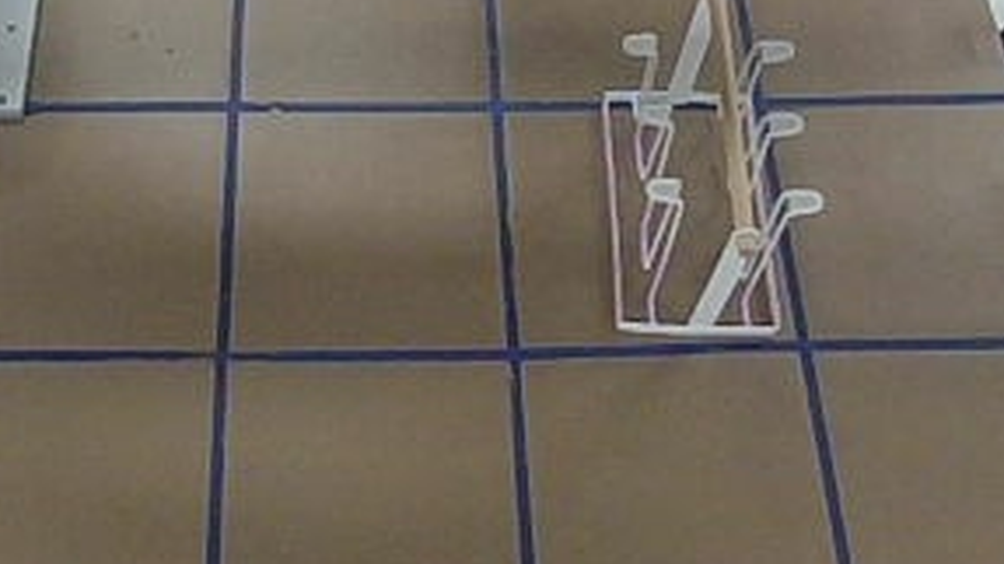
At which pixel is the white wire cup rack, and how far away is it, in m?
(694, 229), 1.117 m
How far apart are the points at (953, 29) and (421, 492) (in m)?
0.674
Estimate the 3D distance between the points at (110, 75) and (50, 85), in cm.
5.5
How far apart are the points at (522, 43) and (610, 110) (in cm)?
10.7
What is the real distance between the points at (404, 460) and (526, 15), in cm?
44.9
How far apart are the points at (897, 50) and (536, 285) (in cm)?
42.6
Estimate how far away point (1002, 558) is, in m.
0.977
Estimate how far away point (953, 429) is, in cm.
102.8
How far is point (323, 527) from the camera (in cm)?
99.5
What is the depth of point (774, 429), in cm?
102.7
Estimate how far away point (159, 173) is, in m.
1.149
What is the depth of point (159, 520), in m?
1.002
